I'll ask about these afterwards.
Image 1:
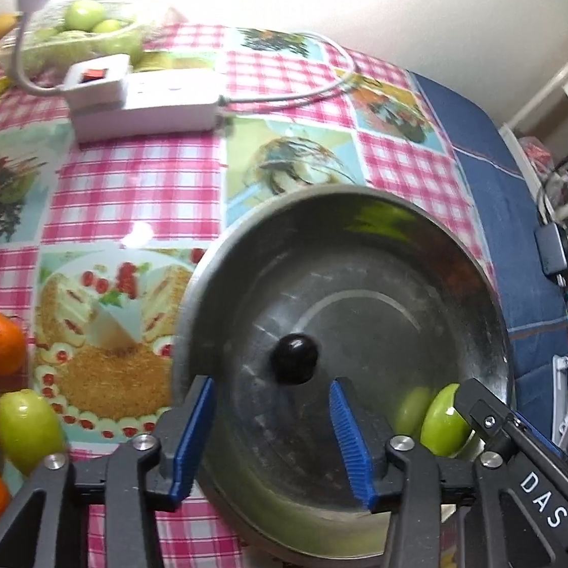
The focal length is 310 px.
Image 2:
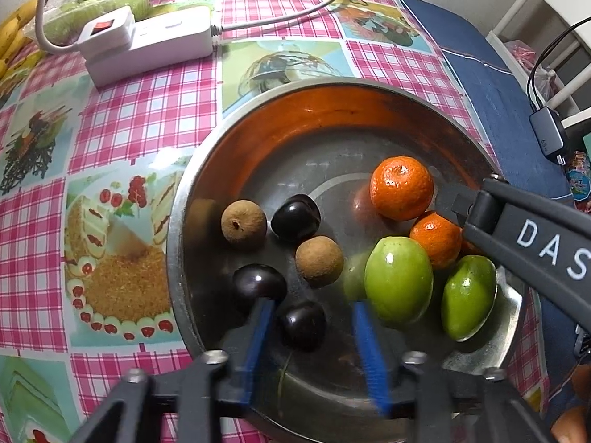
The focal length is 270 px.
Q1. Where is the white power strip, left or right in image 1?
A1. left

